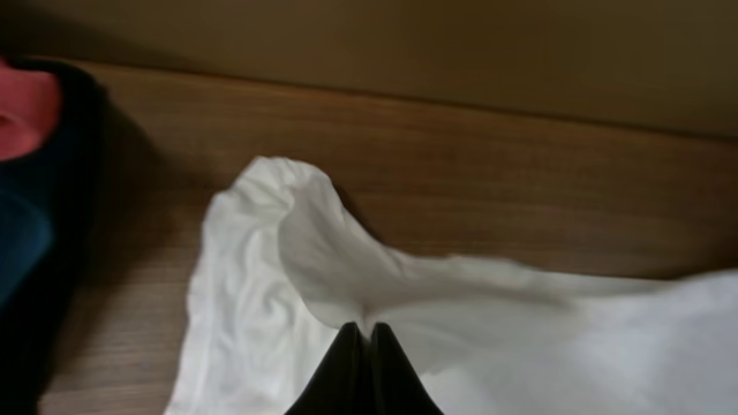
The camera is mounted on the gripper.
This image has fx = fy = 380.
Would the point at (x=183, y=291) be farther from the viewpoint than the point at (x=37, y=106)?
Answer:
Yes
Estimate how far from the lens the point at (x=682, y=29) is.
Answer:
0.265 meters
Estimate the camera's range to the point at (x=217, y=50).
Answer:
0.297 meters
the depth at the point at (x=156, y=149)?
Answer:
0.300 meters
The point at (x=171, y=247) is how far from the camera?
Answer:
0.282 meters
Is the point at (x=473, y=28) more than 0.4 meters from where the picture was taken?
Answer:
No
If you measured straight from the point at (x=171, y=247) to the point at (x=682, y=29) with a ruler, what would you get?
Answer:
0.406 meters
